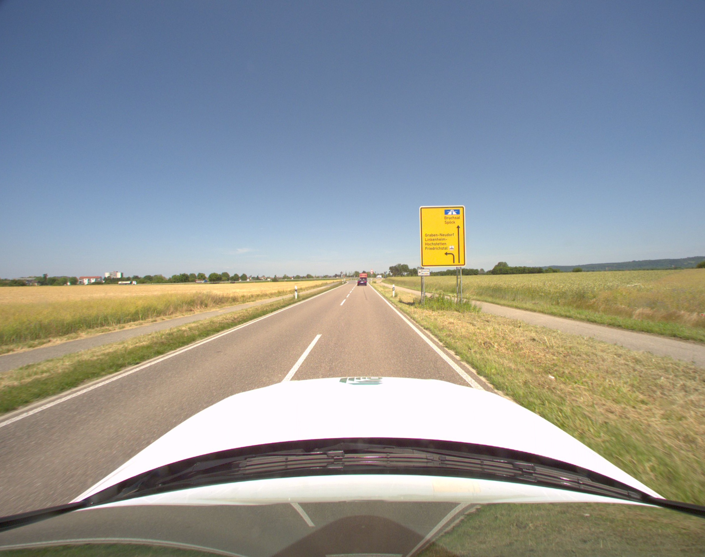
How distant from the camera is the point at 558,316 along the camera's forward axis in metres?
11.5

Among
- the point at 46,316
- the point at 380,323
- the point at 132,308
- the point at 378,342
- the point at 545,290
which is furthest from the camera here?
the point at 545,290

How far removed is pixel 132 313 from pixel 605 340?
1896 centimetres

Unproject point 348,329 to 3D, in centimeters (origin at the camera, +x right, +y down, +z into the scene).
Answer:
(-26, 155, 793)

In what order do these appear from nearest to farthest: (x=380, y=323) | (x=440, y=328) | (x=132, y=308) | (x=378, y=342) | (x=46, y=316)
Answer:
(x=378, y=342)
(x=440, y=328)
(x=380, y=323)
(x=46, y=316)
(x=132, y=308)

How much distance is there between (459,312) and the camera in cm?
1218

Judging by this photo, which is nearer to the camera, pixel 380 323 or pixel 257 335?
pixel 257 335

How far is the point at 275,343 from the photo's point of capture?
6.38 meters

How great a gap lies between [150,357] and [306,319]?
196 inches

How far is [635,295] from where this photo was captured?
11591 millimetres

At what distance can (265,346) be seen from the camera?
6.09 m

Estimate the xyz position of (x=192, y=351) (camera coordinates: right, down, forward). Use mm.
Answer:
(-3723, 1651, 5940)

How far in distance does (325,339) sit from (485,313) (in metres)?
8.30

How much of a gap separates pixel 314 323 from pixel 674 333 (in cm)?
1053

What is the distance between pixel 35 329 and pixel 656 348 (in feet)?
60.8

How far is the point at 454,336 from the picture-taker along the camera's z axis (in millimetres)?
6486

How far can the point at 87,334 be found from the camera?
9671 mm

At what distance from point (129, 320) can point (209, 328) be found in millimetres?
8519

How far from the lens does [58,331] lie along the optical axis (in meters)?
9.95

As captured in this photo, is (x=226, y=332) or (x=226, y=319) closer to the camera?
(x=226, y=332)

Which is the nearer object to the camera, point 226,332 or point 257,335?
point 257,335

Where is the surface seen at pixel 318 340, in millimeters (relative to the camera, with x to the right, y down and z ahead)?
(-979, 1583, 6703)

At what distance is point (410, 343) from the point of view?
618 cm
